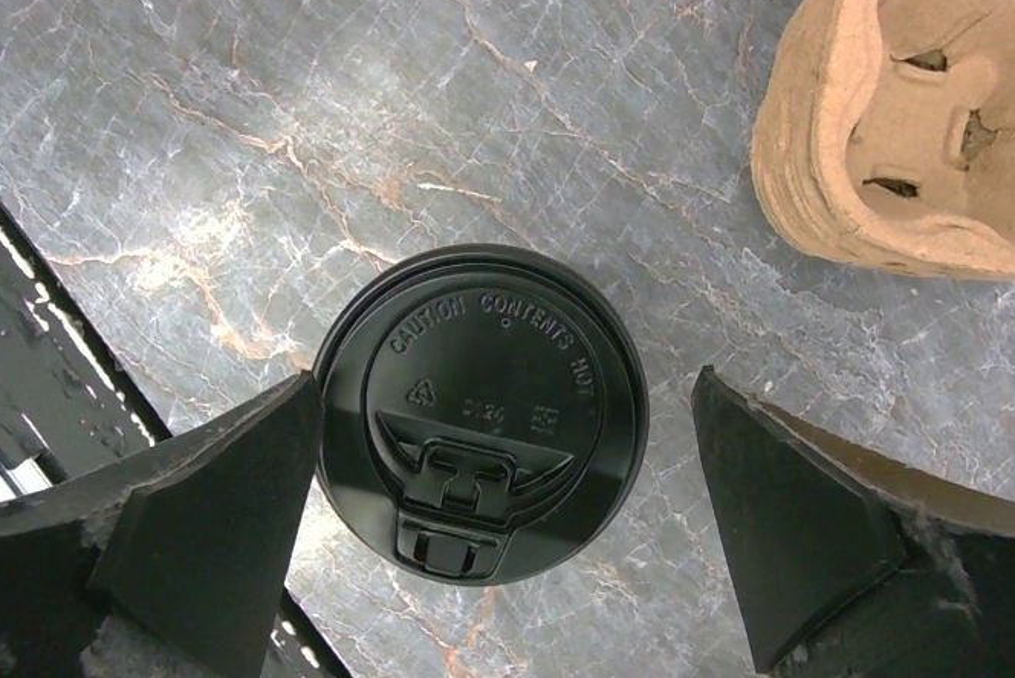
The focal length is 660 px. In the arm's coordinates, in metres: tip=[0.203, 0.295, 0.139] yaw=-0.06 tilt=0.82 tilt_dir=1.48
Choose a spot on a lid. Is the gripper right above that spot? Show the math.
Lid: at (477, 368)
Going straight down, the gripper lands at: (505, 376)
Error right in the image ≈ -0.007 m
Error up in the image ≈ 0.003 m
Image right, in the arm's axes = (cos(yaw), sin(yaw)) = (cos(-0.06), sin(-0.06)) = (0.998, -0.060)
Image up, in the arm's axes = (-sin(yaw), cos(yaw)) = (0.060, 0.998)
Move = error right × image right + error up × image up = -0.007 × (0.998, -0.060) + 0.003 × (0.060, 0.998) = (-0.007, 0.003) m
New position = tip + move = (0.203, 0.295) + (-0.007, 0.003) = (0.196, 0.298) m
Distance to move = √((-0.007)² + 0.003²) = 0.008 m
Lined up (within 0.02 m)? 0.008 < 0.02, so yes
